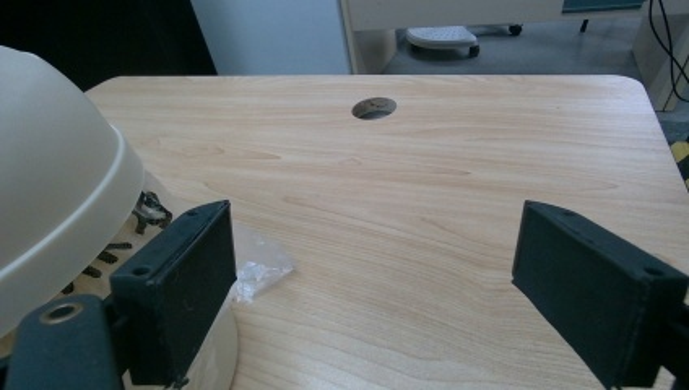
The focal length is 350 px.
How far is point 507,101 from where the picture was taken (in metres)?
0.35

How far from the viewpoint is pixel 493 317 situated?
189 millimetres

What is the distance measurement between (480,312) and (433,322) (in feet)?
0.09

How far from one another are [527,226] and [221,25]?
1.92 m

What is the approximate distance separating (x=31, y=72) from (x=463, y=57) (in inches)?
77.48

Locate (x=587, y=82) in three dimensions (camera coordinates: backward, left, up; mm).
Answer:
(-348, -242, 112)

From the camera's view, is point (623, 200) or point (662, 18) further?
point (662, 18)

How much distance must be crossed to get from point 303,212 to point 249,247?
0.05m

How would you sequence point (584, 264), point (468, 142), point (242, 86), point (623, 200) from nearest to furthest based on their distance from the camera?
point (584, 264), point (623, 200), point (468, 142), point (242, 86)

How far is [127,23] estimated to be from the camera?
55.64 inches

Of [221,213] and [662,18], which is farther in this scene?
[662,18]

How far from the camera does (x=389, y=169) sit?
0.30m

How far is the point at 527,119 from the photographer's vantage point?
1.047 ft

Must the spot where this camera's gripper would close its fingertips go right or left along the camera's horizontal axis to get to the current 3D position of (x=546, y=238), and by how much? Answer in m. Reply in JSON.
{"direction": "right", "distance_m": 0.039}

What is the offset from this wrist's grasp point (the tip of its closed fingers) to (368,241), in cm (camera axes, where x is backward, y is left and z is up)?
(-13.3, -0.8, -2.6)

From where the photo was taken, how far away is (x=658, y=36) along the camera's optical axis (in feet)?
3.57

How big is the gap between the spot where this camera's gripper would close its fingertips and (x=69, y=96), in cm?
10.5

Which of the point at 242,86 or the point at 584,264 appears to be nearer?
the point at 584,264

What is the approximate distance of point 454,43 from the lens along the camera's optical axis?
69.33 inches

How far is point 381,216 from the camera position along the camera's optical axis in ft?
0.85

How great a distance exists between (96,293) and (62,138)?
47 millimetres

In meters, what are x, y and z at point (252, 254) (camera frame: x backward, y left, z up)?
(-0.241, 0.062, -0.041)

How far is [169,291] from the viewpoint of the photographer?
0.215 feet

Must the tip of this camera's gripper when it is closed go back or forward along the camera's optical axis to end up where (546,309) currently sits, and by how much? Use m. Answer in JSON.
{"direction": "back", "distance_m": 0.027}

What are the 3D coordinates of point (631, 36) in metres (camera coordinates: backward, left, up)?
(-1.657, -1.358, 0.747)

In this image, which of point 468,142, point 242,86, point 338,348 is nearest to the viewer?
point 338,348

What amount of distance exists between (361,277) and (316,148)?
161 mm
